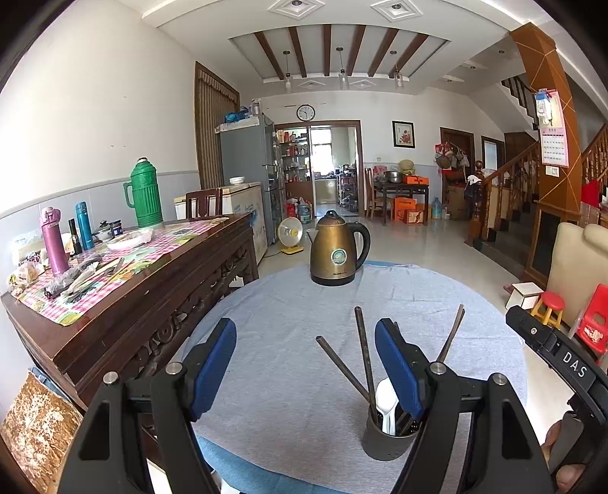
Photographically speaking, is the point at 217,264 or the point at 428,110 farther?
the point at 428,110

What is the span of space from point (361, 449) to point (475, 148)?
6133 mm

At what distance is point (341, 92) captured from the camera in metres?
3.833

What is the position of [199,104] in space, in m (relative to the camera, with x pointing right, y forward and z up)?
(-1.268, 2.158, 1.903)

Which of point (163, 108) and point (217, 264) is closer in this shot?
point (217, 264)

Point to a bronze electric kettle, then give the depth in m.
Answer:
(336, 249), 0.734 m

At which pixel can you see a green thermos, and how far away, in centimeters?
[143, 194], 80.9 centimeters

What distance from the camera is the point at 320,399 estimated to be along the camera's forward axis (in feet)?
1.184

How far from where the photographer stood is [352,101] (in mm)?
3901

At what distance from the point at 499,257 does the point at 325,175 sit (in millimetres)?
3787

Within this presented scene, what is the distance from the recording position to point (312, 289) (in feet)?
2.452

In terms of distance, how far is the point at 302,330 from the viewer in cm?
55.9

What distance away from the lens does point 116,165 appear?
114.2 cm

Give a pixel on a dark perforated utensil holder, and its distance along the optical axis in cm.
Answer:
(388, 437), 20.1 cm

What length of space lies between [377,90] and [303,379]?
5.183 m

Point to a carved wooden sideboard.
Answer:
(152, 296)

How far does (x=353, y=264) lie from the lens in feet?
2.549

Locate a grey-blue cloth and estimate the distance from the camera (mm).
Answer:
[304, 304], 668 mm

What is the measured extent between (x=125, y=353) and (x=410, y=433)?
485 millimetres

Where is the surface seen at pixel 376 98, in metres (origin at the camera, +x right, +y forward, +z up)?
(1.499, 3.816, 3.376)

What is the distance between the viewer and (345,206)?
503.8 cm

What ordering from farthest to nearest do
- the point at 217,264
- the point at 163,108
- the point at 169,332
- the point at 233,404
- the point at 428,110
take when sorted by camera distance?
1. the point at 428,110
2. the point at 163,108
3. the point at 217,264
4. the point at 169,332
5. the point at 233,404
